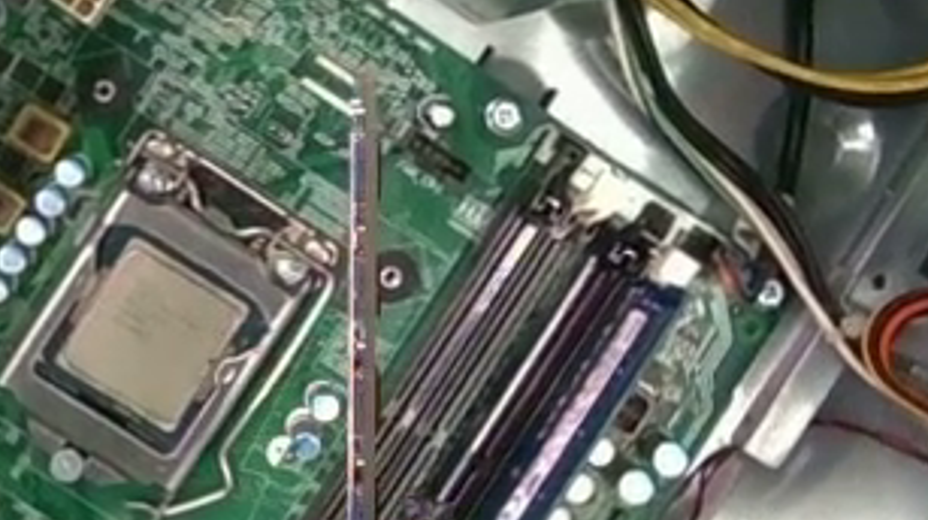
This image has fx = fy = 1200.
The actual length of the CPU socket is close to 6.7 cm.
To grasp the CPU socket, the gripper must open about 4.7 cm.
